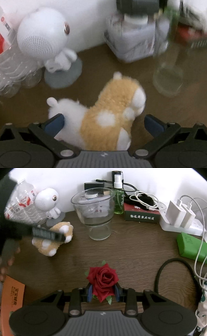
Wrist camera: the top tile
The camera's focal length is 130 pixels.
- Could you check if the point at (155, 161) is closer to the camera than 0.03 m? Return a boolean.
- False
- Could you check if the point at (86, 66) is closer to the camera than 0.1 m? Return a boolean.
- False
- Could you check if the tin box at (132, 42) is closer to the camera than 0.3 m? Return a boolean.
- True
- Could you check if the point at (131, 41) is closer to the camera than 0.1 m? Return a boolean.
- False
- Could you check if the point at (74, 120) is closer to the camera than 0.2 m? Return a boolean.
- True
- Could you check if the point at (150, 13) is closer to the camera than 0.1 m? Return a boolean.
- False
